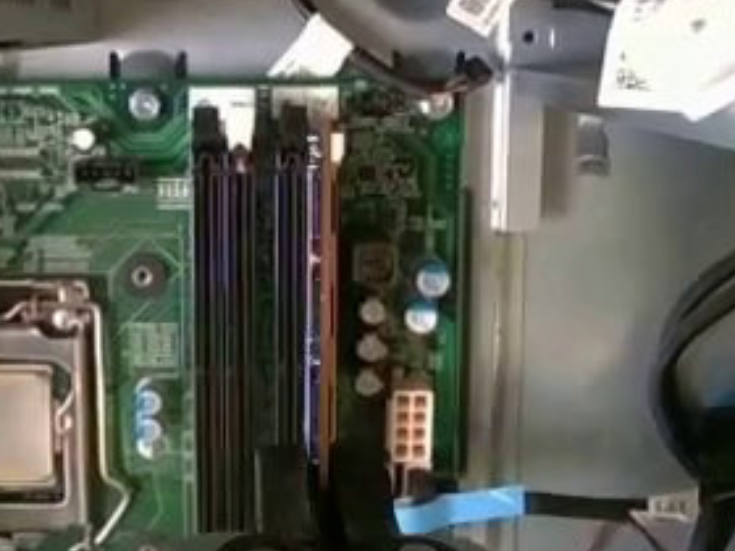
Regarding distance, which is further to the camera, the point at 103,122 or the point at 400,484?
the point at 400,484

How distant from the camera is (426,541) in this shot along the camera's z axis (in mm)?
131

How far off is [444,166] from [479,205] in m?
0.019

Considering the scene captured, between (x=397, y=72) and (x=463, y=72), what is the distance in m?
0.016

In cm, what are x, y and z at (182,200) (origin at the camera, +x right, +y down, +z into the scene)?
(-4.7, -1.9, 25.7)

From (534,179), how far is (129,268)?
106 millimetres

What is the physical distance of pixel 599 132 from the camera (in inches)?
10.07

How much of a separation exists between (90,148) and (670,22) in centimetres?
14.7

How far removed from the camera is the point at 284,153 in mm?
249

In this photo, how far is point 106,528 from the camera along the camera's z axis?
0.273m

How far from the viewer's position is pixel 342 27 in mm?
261

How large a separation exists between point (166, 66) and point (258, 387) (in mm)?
84

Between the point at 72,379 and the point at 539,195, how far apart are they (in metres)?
0.128

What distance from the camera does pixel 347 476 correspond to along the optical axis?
15.1cm

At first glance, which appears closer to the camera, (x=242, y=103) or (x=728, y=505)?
(x=242, y=103)

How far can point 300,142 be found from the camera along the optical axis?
0.241 metres

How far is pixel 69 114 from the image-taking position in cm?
24.9

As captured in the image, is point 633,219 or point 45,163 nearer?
point 45,163

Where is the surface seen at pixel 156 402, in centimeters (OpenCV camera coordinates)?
(-5.5, 3.3, 26.8)

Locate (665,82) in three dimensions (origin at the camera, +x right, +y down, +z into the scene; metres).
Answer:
(0.043, -0.028, 0.155)

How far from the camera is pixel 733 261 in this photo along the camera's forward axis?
28.6cm
